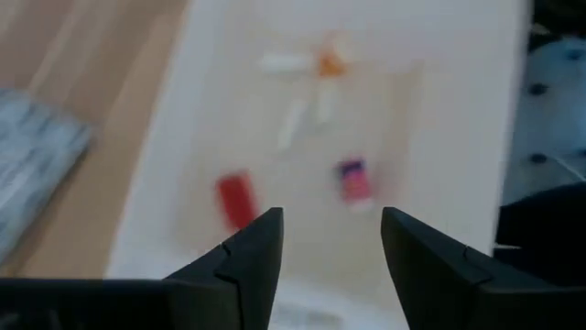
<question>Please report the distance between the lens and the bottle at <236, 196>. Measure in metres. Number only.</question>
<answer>0.409</answer>
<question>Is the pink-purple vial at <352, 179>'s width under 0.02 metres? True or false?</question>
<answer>False.</answer>
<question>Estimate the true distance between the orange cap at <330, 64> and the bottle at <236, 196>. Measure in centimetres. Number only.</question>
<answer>27.1</answer>
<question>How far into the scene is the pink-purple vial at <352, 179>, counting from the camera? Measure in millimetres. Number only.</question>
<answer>480</answer>
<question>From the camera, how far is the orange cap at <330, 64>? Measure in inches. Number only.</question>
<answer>19.7</answer>
